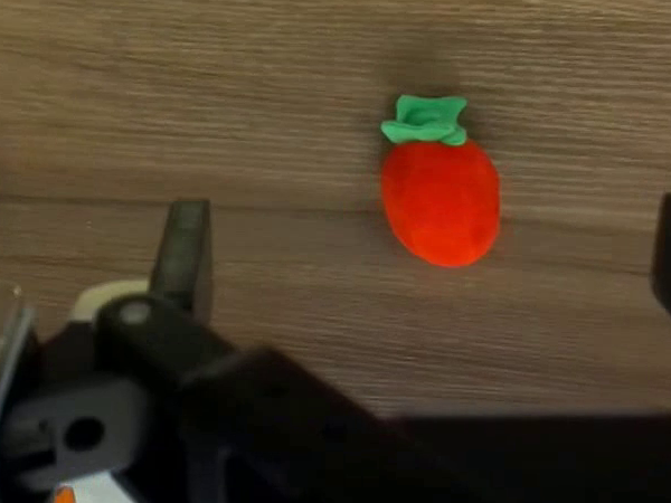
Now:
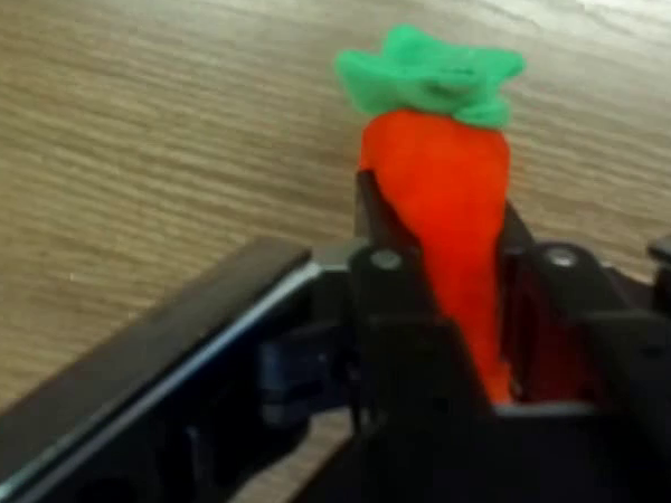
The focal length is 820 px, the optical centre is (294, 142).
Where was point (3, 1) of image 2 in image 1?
out of view
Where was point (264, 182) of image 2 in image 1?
out of view
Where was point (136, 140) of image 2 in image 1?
out of view
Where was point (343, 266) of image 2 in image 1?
on the gripper
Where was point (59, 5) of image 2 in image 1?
out of view
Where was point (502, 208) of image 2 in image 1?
on the gripper
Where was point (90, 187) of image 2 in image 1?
out of view
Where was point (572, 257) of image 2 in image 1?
on the gripper
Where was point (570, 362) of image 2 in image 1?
on the gripper
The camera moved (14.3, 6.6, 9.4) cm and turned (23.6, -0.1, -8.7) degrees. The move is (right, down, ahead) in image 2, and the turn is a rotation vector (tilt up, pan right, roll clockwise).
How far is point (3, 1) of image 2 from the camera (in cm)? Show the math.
Match in image 1: out of view, so can't triangulate
Estimated depth ≈ 25.1 cm
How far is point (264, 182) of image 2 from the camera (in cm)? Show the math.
Match in image 1: out of view, so can't triangulate
Estimated depth ≈ 24.2 cm
